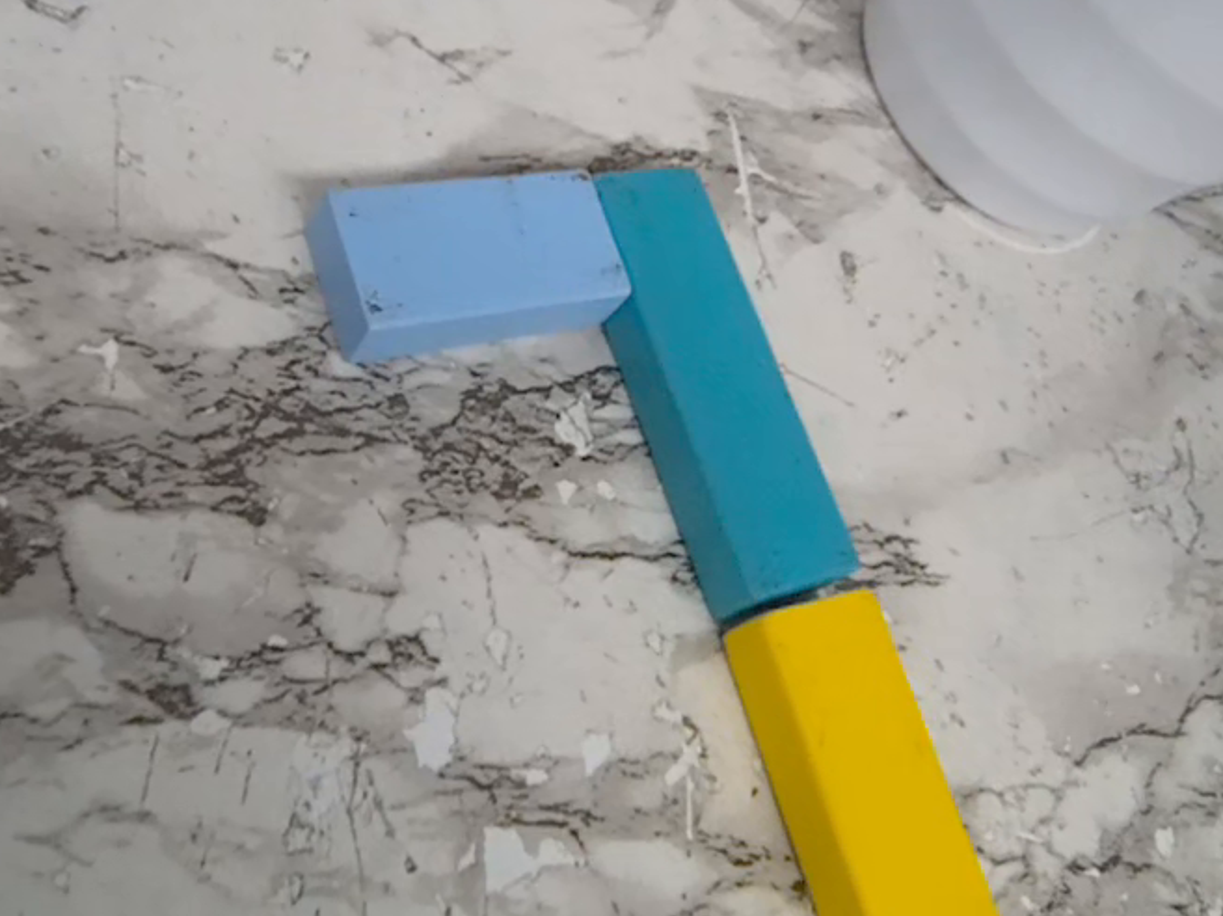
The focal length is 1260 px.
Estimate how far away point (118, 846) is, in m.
0.192
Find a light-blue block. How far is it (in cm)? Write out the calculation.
Location: (453, 263)
Opposite edges: (318, 282), (609, 235)
Span in the image = sqrt((609 - 318)^2 + (282 - 235)^2) = 295 px
Real span ≈ 6.1 cm
Distance from the camera = focal length * real span / span in the image = 1260 * 6.1 / 295 = 26.1 cm
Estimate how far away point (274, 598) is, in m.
0.218
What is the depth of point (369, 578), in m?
0.226
